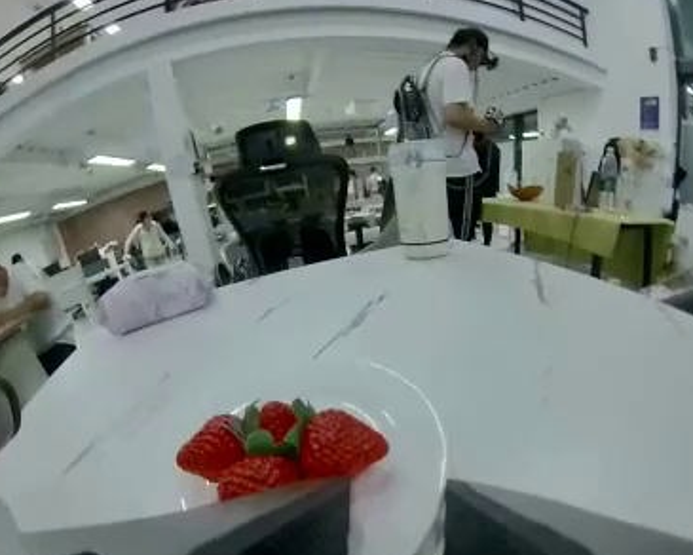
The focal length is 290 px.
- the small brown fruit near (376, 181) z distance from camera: not in frame
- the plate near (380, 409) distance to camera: 15.3 centimetres
